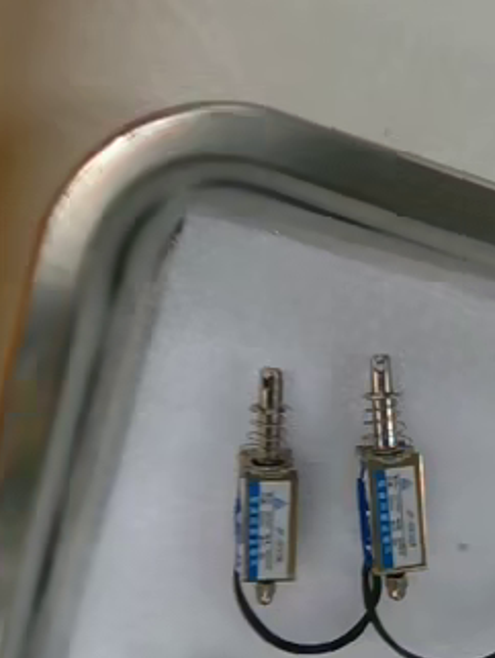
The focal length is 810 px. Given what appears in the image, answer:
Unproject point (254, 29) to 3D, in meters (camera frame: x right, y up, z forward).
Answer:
(0.002, 0.067, 0.188)

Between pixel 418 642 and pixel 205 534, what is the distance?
7.1 centimetres

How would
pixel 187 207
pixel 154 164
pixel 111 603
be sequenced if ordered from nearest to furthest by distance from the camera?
pixel 154 164 → pixel 187 207 → pixel 111 603

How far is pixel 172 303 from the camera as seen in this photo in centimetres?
19.7

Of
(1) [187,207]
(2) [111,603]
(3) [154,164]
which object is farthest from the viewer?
(2) [111,603]

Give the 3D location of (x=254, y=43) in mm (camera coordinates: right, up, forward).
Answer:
(2, 65, 188)

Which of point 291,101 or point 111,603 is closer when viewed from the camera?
point 291,101

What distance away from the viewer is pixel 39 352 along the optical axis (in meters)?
0.170

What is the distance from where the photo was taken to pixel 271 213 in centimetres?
19.3

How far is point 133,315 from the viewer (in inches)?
7.70

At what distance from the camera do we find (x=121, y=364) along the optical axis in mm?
198

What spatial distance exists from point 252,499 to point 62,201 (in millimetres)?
81

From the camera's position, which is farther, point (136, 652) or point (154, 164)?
point (136, 652)

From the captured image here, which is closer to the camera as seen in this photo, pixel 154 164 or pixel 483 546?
pixel 154 164

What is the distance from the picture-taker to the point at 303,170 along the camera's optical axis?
0.541 ft

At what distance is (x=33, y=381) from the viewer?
17.1 cm

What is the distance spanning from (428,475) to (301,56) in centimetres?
11.0

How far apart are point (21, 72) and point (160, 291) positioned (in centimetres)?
5.7

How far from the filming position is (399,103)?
19.4cm

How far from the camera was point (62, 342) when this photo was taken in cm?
17.0

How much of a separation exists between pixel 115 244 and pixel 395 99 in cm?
7.5

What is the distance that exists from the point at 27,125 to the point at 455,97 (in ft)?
0.328

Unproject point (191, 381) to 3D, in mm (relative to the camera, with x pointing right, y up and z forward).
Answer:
(-14, -13, 201)
